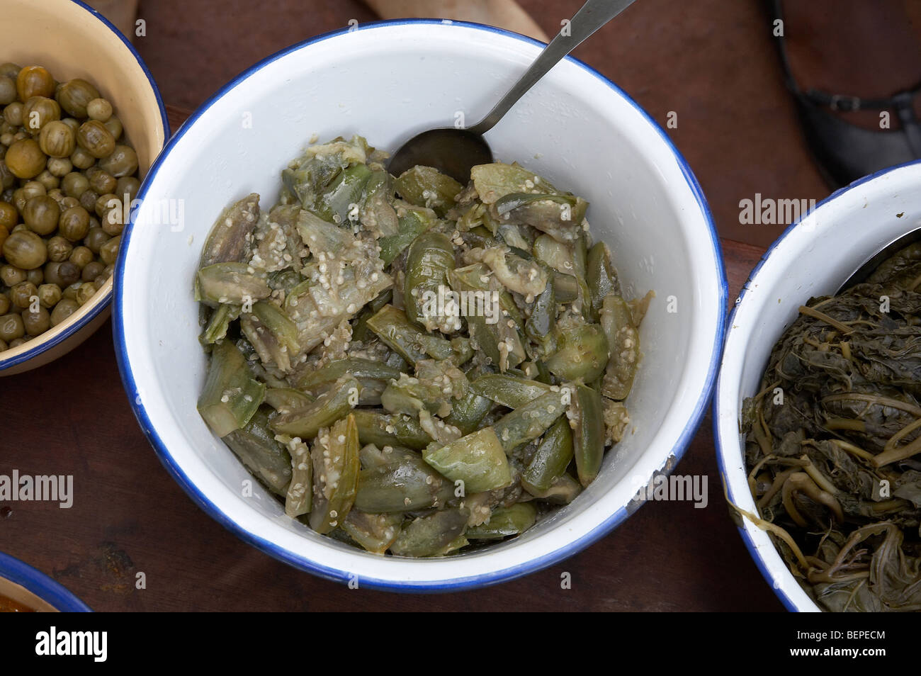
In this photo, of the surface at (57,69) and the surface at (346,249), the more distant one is the surface at (57,69).
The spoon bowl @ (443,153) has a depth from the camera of 50 cm.
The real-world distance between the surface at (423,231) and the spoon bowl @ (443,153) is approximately 4 cm.
